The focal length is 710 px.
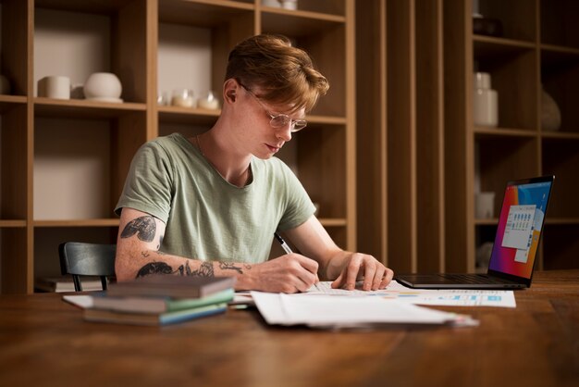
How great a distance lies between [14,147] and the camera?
2.92m

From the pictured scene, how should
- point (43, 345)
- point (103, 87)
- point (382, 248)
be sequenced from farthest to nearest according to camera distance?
point (382, 248) → point (103, 87) → point (43, 345)

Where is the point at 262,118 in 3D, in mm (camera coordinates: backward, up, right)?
(-1988, 210, -76)

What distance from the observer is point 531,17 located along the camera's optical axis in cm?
396

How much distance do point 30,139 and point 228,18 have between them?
107 cm

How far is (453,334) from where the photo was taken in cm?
105

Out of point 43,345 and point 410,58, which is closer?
point 43,345

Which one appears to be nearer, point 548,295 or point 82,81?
point 548,295

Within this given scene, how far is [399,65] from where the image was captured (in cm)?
370

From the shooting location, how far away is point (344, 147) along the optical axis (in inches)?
133

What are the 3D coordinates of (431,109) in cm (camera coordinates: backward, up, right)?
(-370, 43, 74)

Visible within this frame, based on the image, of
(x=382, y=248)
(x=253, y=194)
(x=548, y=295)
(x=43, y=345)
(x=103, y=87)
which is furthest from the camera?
(x=382, y=248)

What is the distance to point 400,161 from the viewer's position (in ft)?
12.0

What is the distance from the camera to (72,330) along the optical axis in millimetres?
1081

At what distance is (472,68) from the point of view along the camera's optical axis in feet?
12.0

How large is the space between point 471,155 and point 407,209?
45 cm

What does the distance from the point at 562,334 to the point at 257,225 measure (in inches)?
46.8

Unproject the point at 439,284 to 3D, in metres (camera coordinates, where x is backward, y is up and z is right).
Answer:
(-1.70, -0.22, 0.36)

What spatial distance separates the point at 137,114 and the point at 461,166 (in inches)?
67.0

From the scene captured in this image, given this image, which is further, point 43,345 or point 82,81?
point 82,81

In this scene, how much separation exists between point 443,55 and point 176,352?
3218mm

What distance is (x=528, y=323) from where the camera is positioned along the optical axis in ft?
3.85

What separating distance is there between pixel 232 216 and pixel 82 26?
61.5 inches
